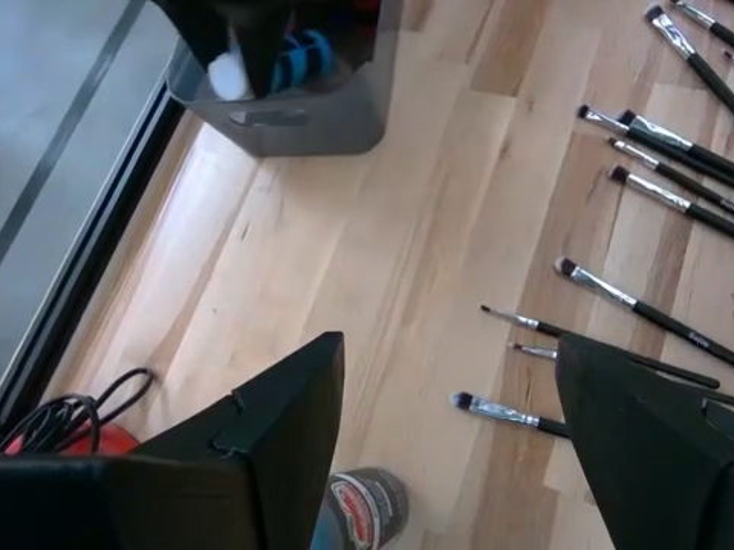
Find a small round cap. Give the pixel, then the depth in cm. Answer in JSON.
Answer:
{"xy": [366, 504], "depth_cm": 22.7}

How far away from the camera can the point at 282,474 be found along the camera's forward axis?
0.07m

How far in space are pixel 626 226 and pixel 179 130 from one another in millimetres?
364

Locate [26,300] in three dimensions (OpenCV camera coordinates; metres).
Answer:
(-1.004, 0.075, 1.541)

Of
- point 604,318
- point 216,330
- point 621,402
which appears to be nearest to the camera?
point 621,402

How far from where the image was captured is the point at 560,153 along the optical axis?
1.100 ft

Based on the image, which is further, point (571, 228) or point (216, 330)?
point (216, 330)

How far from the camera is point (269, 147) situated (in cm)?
38.0

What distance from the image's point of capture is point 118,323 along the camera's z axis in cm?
39.7

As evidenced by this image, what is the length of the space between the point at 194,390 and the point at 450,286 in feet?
0.64

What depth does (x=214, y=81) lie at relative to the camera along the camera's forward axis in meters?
0.32

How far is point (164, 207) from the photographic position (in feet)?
1.37

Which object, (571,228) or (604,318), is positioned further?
(571,228)

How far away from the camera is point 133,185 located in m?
0.43

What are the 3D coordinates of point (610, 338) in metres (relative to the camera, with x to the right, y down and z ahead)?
(0.149, 0.039, 0.291)

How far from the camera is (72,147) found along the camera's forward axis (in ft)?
5.55

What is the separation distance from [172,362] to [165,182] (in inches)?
6.02

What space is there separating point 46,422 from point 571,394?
0.35m
